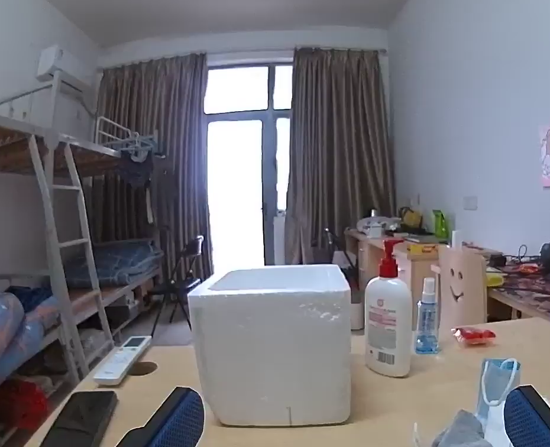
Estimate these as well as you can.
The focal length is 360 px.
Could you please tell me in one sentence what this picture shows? It shows a wooden table with a white foam box, bottles, a remote and a phone on it, in a room with a bunk bed and curtains.
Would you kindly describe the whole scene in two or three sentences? This looks like a dormitory-style room with a metal bunk bed on the left and cluttered desks along the right wall. Bright light comes through a glass door between long brown curtains at the back. In the foreground, a light wooden table holds a white foam box and several small everyday items.
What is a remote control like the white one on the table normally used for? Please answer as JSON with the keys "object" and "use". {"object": "remote control", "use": "operating an appliance from a distance"}
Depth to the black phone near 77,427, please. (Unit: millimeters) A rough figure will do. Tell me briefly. Approximately 351 millimeters.
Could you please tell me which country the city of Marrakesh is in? Morocco
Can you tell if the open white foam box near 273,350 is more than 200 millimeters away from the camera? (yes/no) Yes.
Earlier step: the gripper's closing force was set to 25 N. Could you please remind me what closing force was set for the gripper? 25 N
